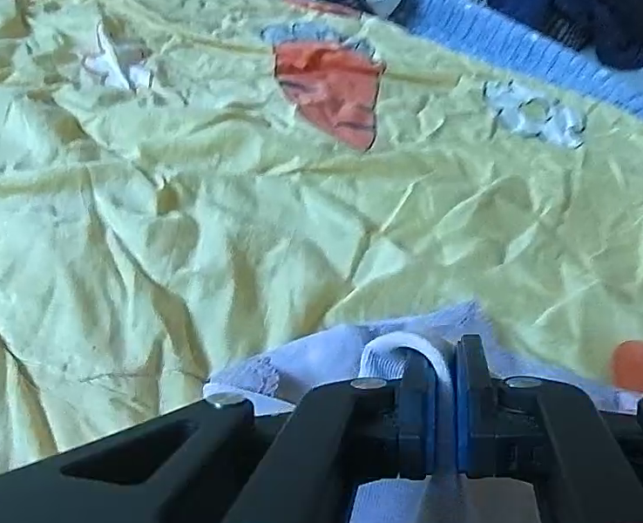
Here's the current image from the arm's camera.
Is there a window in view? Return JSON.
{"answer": false}
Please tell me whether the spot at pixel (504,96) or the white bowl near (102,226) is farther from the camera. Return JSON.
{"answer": null}
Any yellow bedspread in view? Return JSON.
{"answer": true}
